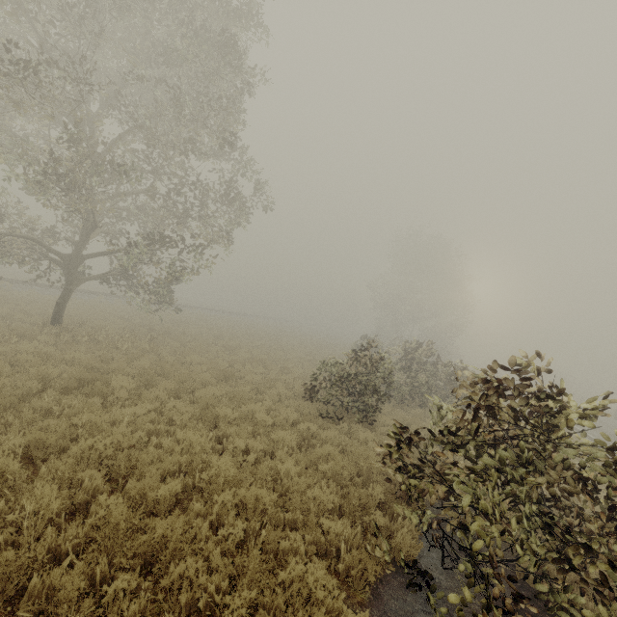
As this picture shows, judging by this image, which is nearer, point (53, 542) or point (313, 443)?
point (53, 542)

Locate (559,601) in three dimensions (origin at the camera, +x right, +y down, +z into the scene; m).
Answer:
(3.23, 3.76, 3.97)

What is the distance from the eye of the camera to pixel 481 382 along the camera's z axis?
4000mm

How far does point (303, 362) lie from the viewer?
20.5 meters

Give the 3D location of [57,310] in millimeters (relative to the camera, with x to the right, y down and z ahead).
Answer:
(-11403, 109, 14008)

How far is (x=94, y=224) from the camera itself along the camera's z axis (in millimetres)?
13422

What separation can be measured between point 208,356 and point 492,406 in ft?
45.7

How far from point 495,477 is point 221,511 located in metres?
4.16

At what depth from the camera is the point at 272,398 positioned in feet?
37.5

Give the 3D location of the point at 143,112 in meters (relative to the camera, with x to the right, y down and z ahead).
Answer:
(-6.32, -7.50, 11.80)

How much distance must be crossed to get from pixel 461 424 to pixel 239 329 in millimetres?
28048

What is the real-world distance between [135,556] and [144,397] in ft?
16.6

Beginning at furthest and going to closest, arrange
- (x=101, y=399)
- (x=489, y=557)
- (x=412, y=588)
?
(x=101, y=399)
(x=412, y=588)
(x=489, y=557)

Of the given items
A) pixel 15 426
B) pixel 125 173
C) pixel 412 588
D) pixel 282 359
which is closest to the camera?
pixel 412 588

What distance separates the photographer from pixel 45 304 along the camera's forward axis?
62.5 feet

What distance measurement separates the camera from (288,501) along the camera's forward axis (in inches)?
227

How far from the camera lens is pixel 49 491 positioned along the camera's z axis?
13.7 feet

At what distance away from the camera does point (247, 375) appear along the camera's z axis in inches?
541

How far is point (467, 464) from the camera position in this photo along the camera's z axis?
9.38 m

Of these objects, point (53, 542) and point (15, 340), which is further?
point (15, 340)

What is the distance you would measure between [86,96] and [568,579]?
21609mm

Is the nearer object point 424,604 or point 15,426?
point 424,604

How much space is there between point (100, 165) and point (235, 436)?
34.0 feet
